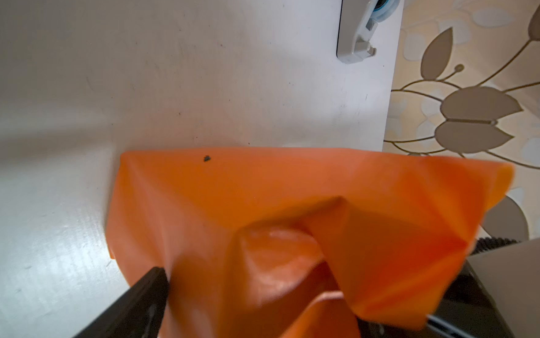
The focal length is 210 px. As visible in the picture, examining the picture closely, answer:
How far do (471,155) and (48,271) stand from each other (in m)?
0.78

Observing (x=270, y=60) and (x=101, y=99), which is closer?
(x=101, y=99)

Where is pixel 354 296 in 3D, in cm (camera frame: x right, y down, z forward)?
(2.8, 3.9, 6.9)

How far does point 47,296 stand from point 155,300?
11.1 centimetres

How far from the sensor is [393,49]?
0.50 meters

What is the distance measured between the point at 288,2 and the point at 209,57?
12.3 cm

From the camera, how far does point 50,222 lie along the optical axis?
122 millimetres

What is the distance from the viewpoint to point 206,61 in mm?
172

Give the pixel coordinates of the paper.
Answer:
(286, 219)

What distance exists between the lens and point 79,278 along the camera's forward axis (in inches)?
5.49

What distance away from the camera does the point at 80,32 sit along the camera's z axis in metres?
0.11

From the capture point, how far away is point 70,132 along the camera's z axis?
0.12 m

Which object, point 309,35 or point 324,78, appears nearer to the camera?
point 309,35

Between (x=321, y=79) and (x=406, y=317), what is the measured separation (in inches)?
11.59

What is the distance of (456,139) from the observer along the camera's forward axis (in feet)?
1.79

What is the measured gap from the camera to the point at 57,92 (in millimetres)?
112

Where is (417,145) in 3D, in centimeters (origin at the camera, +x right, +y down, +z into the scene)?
(42.6, -6.5, 60.7)

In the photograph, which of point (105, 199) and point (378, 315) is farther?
point (105, 199)
